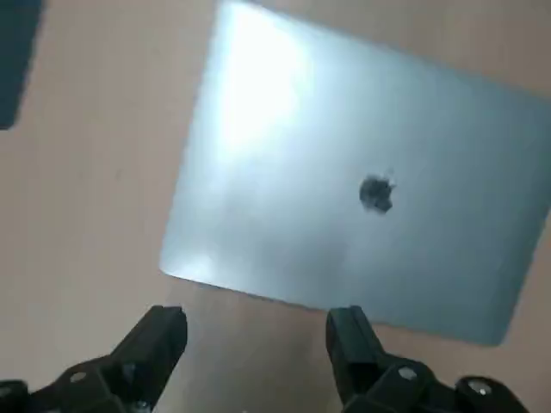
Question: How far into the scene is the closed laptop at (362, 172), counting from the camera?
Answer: 28.0 cm

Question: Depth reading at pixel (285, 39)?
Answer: 26.0 cm

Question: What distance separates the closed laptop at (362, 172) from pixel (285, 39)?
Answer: 12.3 cm

